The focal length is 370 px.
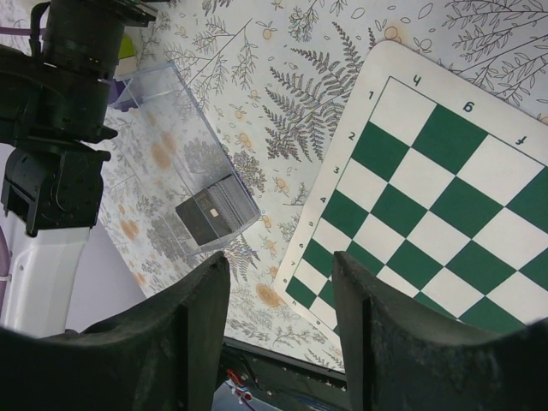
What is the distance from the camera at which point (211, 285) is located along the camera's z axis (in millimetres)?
111

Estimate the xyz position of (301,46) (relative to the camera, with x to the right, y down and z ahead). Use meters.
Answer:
(0.022, -0.123, 0.287)

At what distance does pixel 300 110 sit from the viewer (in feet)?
1.039

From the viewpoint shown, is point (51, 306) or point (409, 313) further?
point (51, 306)

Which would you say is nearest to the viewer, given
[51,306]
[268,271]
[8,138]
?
[8,138]

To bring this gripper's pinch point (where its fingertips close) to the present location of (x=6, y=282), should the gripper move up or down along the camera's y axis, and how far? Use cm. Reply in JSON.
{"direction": "down", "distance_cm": 5.4}

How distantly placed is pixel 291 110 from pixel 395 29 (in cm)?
11.1

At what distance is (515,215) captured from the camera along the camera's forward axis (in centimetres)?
24.1

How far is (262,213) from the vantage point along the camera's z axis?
422 mm

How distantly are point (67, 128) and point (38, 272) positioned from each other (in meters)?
0.135

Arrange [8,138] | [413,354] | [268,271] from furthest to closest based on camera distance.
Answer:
[268,271] → [8,138] → [413,354]

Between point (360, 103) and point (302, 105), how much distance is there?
0.179 feet

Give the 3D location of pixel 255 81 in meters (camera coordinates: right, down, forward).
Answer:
(-0.016, -0.111, 0.335)

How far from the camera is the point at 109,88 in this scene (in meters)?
0.330

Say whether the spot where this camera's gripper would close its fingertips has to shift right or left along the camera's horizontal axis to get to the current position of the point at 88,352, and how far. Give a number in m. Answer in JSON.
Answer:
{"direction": "left", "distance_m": 0.026}

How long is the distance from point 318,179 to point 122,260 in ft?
2.397

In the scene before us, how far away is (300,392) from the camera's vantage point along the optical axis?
1.909ft

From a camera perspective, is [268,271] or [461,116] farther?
[268,271]

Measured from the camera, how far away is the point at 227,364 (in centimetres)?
70.6

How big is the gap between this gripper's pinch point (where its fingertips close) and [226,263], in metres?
0.024

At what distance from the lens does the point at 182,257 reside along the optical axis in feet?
2.036

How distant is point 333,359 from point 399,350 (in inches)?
17.72

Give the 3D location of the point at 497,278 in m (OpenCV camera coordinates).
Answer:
(0.168, 0.055, 0.270)

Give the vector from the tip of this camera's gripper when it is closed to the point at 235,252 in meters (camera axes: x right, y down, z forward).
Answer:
(-0.054, 0.043, 0.354)

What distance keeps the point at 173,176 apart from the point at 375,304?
18.07 inches

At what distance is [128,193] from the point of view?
0.637m

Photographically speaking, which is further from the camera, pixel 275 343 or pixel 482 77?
pixel 275 343
